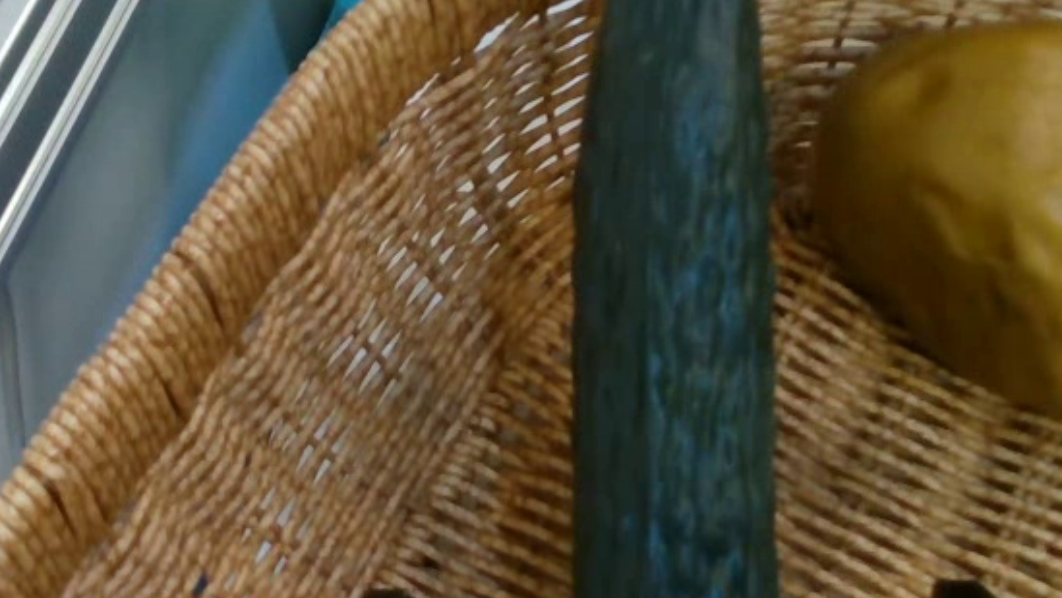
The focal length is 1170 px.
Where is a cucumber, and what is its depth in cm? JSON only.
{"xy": [676, 401], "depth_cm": 19.5}
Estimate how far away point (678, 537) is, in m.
0.191
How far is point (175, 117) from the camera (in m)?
0.638
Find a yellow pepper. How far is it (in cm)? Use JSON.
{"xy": [966, 188], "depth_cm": 21.7}
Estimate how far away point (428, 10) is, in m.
0.220
